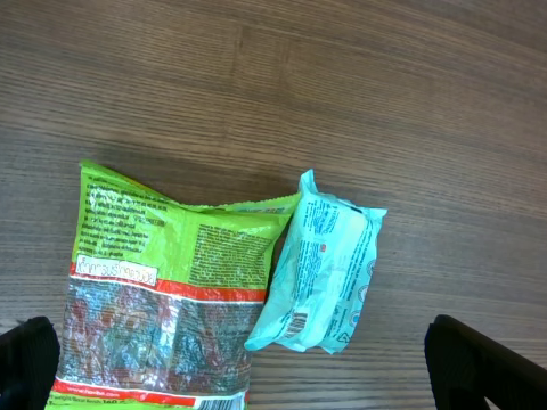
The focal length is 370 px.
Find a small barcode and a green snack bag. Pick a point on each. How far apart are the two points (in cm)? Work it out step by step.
Small barcode: pixel (296, 324), depth ≈ 24.6 cm
Green snack bag: pixel (170, 262), depth ≈ 22.9 cm
Gap in the image plane ≈ 9.2 cm
Depth gap = 24.6 - 22.9 = 1.7 cm
Distance = √(gap in the image plane² + depth gap²) = √(9.2² + 1.7²) = 9.4 cm
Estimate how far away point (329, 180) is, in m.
0.29
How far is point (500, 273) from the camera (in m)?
0.34
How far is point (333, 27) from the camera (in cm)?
28.3
